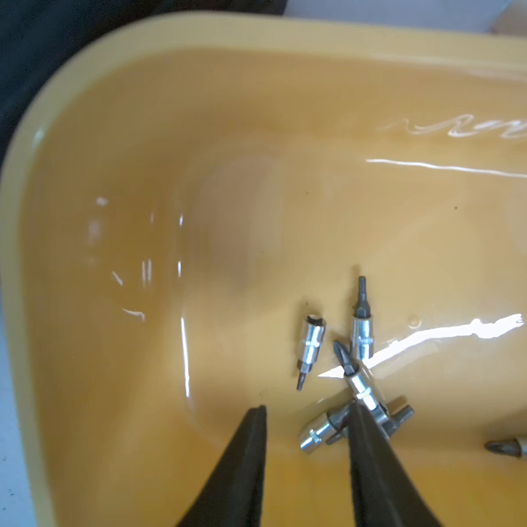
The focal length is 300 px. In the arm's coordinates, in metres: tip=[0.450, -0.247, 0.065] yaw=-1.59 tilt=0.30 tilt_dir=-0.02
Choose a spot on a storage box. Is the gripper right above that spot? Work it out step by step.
Storage box: at (27, 182)
Going straight down, the gripper lands at: (307, 362)
Gap right in the picture ≈ -0.058 m
Gap up in the picture ≈ 0.070 m
Picture right, in the arm's axes = (cos(yaw), sin(yaw)) = (cos(-1.59), sin(-1.59)) = (-0.019, -1.000)
Picture up, in the arm's axes = (-sin(yaw), cos(yaw)) = (1.000, -0.019)
Move = gap right × picture right + gap up × picture up = -0.058 × (-0.019, -1.000) + 0.070 × (1.000, -0.019) = (0.071, 0.057) m
Goal = tip + move = (0.450, -0.247) + (0.071, 0.057) = (0.521, -0.190) m
Length of the move = √(0.071² + 0.057²) = 0.091 m
Lined up (within 0.02 m)? 0.091 ≥ 0.02, so no
